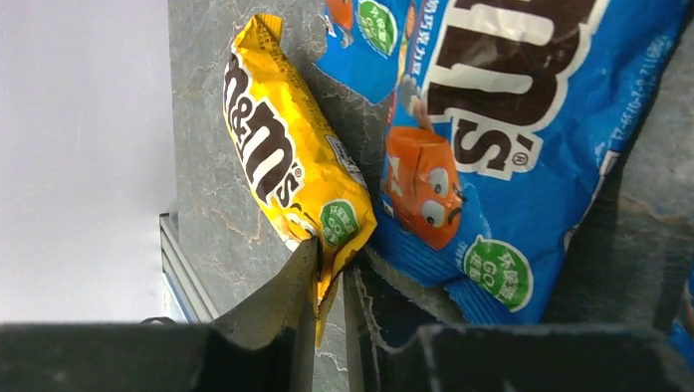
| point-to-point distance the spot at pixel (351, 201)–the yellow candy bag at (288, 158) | 0.030 meters |
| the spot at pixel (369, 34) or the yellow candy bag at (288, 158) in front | The spot at pixel (369, 34) |
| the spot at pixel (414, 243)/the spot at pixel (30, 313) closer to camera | The spot at pixel (414, 243) |
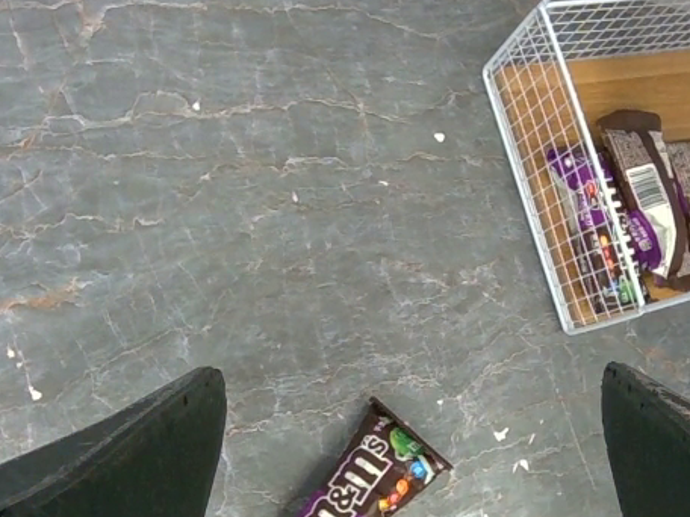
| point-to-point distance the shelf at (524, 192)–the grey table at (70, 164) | 0.284 meters |
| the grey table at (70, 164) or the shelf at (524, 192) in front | The grey table |
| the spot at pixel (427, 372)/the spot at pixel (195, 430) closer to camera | The spot at pixel (195, 430) |
